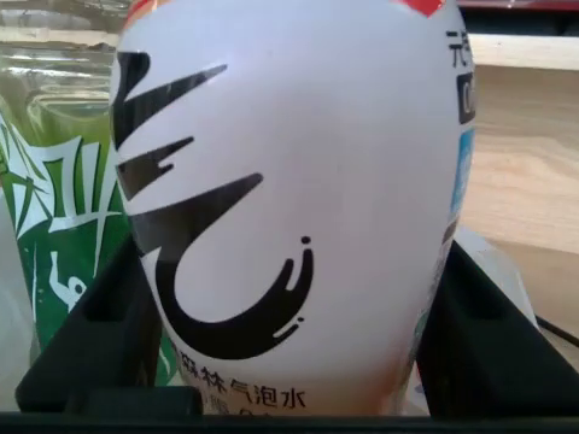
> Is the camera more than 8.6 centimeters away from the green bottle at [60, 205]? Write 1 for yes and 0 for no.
1
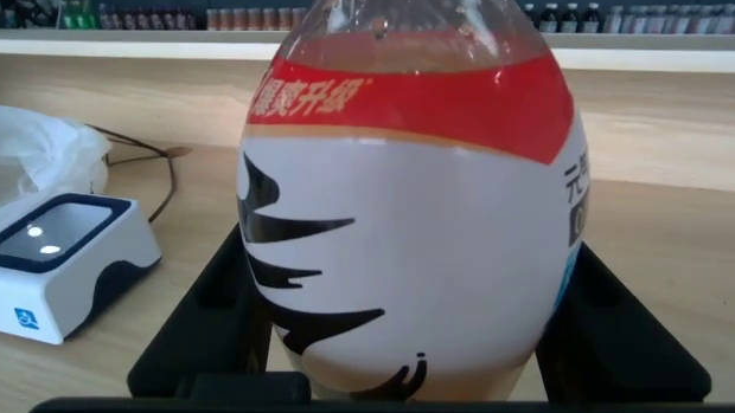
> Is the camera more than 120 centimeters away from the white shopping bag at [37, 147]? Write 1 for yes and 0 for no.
0
